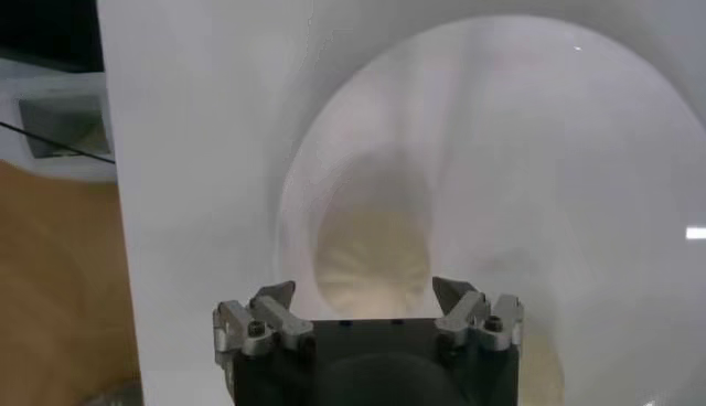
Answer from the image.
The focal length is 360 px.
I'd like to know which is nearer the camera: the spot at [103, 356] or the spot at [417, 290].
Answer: the spot at [417, 290]
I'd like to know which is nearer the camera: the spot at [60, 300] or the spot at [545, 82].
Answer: the spot at [545, 82]
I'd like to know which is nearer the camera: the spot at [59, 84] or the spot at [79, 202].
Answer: the spot at [59, 84]
